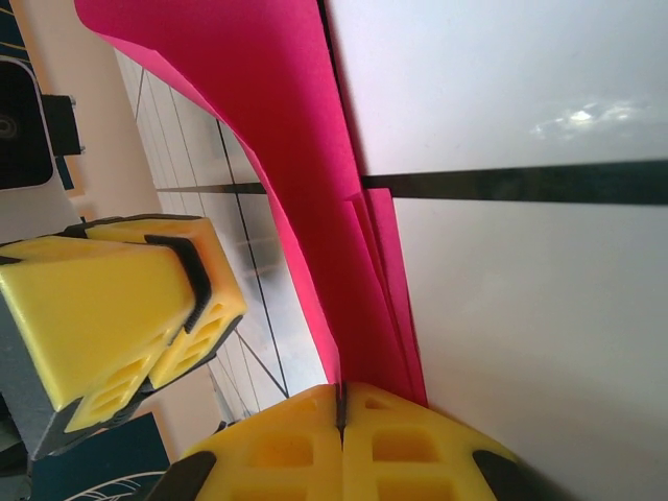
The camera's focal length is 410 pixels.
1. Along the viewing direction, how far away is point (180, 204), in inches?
Roughly 14.7 inches from the viewpoint.
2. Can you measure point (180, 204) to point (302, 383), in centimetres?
Approximately 26.2 centimetres.
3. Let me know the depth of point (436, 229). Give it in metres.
Approximately 0.063 metres.
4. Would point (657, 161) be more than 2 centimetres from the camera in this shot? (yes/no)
Yes.
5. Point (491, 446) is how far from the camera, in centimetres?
It's roughly 6.4 centimetres from the lens.
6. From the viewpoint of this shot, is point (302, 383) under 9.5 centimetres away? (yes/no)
No.
